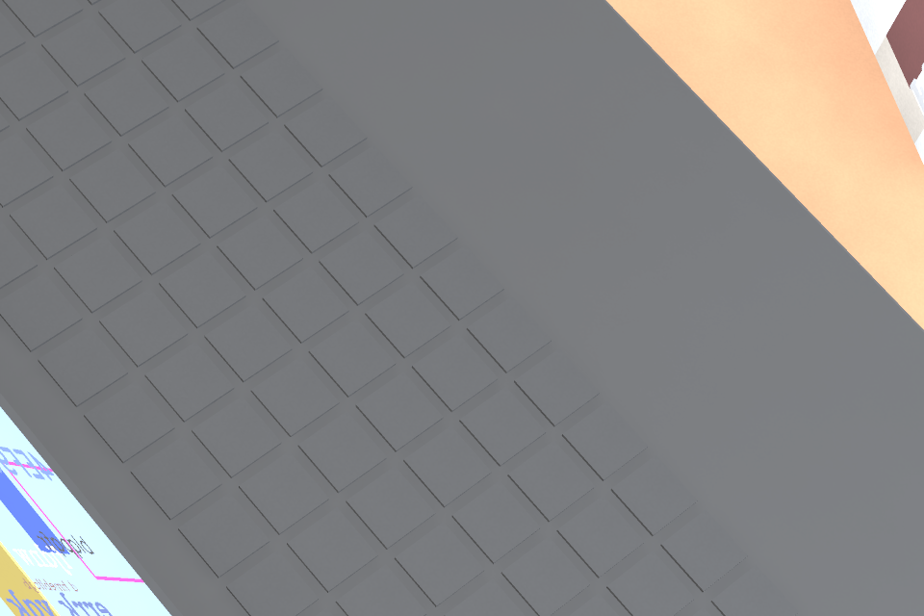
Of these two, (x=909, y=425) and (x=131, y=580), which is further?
(x=909, y=425)

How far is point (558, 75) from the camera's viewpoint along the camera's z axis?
688 mm

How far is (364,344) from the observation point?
2.085 feet

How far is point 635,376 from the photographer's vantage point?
2.120 ft

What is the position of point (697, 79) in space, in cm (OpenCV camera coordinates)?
(6.8, -6.6, 71.0)

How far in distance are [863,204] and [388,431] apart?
0.538 feet

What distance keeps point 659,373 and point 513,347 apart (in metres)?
0.040

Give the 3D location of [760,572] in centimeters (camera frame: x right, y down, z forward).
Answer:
(7.6, 6.7, 62.4)

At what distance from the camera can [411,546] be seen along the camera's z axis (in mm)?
611

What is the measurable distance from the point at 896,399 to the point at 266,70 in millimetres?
191

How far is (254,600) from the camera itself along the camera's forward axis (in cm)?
59.7

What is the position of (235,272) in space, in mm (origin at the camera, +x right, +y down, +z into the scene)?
(-59, -9, 640)

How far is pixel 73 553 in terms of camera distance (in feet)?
1.832

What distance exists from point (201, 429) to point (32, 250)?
66mm

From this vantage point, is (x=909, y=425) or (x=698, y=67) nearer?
(x=909, y=425)

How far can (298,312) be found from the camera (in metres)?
0.637

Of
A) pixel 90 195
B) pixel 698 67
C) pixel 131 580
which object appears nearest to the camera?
pixel 131 580

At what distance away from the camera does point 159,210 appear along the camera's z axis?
0.644 m

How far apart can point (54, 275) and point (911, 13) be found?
253 millimetres

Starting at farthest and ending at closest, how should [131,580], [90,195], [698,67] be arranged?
1. [698,67]
2. [90,195]
3. [131,580]

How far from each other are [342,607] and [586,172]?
0.147 m

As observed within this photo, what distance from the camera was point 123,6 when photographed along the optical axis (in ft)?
2.204

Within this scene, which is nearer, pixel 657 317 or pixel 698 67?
pixel 657 317
